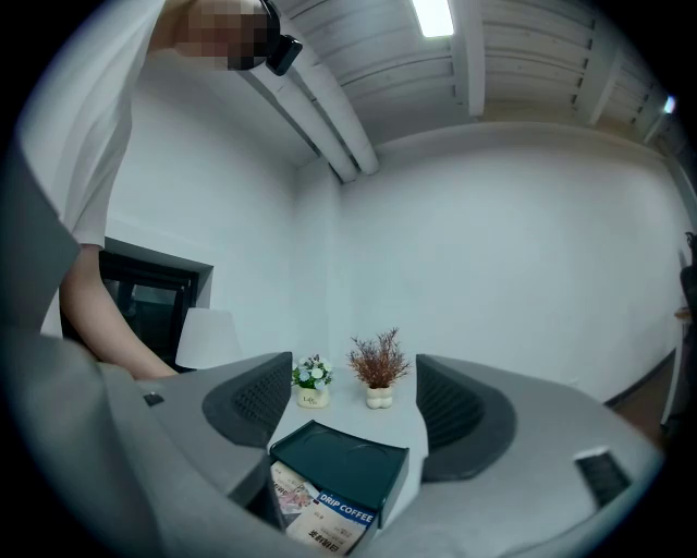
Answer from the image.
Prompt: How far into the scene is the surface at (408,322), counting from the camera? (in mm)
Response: Around 1044 millimetres

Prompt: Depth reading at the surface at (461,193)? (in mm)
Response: Around 993 millimetres

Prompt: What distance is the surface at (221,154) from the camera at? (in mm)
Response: Around 779 millimetres

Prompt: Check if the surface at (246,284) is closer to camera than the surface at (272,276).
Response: Yes

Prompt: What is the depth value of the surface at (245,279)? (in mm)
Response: Around 919 millimetres

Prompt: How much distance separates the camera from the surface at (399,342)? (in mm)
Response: Around 1047 millimetres

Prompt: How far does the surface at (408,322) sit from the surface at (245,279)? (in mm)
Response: Around 1091 millimetres

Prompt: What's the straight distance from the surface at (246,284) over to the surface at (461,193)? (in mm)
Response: Around 1597 millimetres

